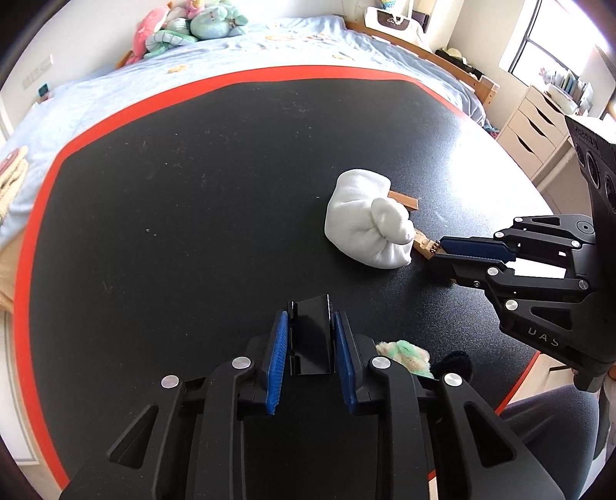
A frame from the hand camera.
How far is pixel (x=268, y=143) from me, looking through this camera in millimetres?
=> 195
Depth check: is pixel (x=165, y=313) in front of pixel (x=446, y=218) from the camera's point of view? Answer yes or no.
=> yes
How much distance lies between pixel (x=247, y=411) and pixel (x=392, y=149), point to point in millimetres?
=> 246
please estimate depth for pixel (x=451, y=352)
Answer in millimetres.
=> 129
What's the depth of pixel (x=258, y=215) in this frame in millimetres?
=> 158
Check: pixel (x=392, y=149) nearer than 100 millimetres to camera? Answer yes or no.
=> no
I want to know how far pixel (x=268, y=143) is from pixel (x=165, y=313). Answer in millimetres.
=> 164
